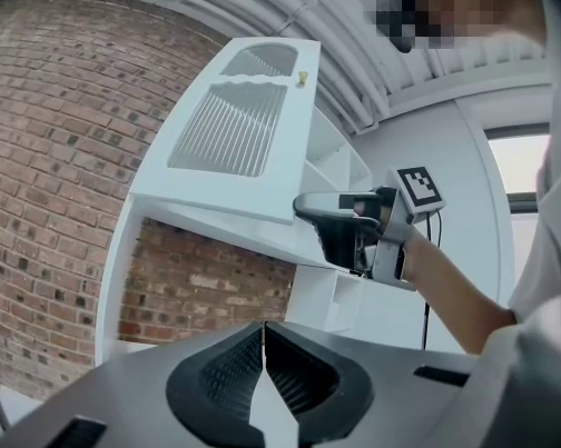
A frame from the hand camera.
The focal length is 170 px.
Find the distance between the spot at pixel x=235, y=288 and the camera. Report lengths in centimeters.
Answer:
69.6 centimeters or so.
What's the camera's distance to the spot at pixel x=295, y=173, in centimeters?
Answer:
24.9 centimeters.
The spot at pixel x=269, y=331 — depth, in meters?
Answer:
That's 0.091 meters.
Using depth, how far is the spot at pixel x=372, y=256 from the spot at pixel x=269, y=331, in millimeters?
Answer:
Around 157 millimeters, point to point.
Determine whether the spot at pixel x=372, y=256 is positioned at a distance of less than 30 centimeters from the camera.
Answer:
yes
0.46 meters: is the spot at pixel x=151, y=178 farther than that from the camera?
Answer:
no
